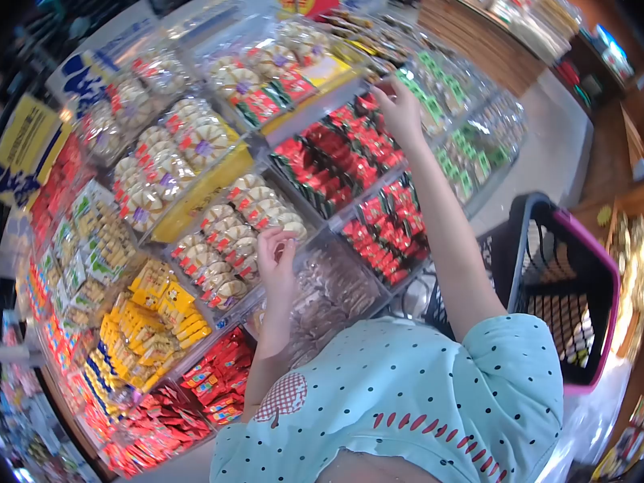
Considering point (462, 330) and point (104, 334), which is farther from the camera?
point (104, 334)

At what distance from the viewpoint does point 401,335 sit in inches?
9.59

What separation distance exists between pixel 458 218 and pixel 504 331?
0.577 ft

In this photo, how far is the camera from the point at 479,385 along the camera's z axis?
0.144m

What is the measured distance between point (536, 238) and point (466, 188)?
25.4cm

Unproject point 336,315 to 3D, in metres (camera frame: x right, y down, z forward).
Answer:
(0.031, 0.165, 0.538)

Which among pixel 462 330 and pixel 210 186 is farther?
pixel 210 186

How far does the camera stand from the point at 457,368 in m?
0.172

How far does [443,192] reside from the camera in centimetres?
31.0

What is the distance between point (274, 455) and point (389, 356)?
15.7cm

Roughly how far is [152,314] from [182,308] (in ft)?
0.280

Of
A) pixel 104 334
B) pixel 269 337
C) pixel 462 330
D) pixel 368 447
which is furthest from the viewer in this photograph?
pixel 104 334

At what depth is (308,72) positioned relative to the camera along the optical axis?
454 mm

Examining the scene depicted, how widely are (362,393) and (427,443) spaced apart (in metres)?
0.084

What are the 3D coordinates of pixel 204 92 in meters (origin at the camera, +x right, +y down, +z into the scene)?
(-0.251, -0.321, 0.418)

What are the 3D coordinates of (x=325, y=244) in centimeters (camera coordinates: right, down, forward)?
(0.9, 0.8, 55.7)

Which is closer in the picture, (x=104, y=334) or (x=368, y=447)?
(x=368, y=447)

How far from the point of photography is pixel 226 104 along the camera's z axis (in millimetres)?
425

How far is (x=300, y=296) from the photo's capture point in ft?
1.816

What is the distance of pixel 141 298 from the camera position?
1.320 ft

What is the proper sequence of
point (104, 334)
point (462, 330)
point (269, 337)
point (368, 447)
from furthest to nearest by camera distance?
point (104, 334) > point (269, 337) > point (462, 330) > point (368, 447)

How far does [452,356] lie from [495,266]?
1.119 ft

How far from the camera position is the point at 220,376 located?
1.808 ft
